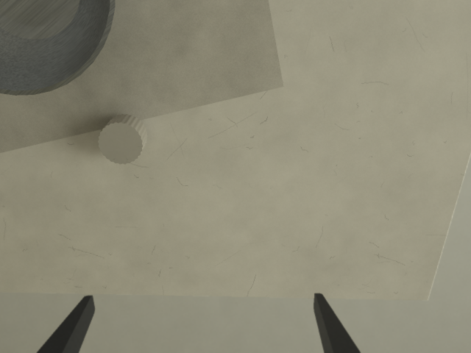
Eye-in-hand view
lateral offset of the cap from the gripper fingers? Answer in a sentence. Laterally, the cap lies away from the gripper tips by 67 millimeters to the left.
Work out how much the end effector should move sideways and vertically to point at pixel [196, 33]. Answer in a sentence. Before approaching pixel [196, 33], the arm must first move 16 millimeters to the left and 65 millimeters up.
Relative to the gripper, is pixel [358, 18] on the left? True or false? false
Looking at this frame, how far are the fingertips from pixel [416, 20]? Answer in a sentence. The straight-line distance between the gripper tips and pixel [416, 20] is 259 millimeters.
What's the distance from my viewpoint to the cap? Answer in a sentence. The cap appears at a camera distance of 295 millimeters.
